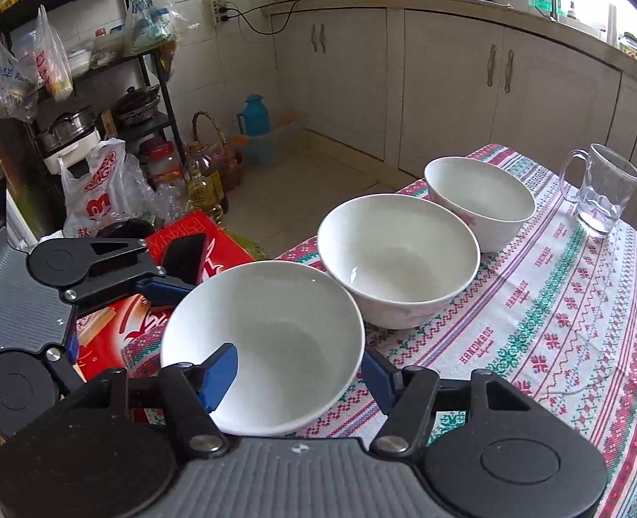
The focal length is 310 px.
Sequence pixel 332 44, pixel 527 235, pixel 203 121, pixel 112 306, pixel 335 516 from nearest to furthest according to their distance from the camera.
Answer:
1. pixel 335 516
2. pixel 527 235
3. pixel 112 306
4. pixel 332 44
5. pixel 203 121

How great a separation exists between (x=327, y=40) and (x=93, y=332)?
4.618 ft

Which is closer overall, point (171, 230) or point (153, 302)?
point (153, 302)

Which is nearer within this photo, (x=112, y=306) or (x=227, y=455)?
(x=227, y=455)

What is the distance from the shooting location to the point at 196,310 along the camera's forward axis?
0.179 metres

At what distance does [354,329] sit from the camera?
0.152 m

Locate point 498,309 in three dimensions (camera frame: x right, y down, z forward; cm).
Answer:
(14.5, 3.8, 22.2)

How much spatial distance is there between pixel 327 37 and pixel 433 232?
1.349 meters

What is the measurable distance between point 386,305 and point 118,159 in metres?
1.060

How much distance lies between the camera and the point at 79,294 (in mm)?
133

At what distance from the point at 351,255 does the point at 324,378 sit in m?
0.108

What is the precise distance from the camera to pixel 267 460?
49 mm

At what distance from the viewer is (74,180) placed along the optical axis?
2.739 feet

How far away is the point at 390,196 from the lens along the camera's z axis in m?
0.244

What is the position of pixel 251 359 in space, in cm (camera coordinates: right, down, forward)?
(-3.9, 5.9, 17.5)

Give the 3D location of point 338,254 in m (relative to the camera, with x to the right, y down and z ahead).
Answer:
(0.014, -0.003, 0.224)

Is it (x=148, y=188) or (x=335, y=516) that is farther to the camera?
(x=148, y=188)

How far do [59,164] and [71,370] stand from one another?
112.0 centimetres

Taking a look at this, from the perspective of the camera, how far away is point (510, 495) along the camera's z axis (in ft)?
0.116

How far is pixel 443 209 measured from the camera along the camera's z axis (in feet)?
0.751

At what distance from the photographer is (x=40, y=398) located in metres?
0.083

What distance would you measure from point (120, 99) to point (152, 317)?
4.135 feet

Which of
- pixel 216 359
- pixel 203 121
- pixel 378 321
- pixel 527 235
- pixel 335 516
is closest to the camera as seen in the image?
pixel 335 516
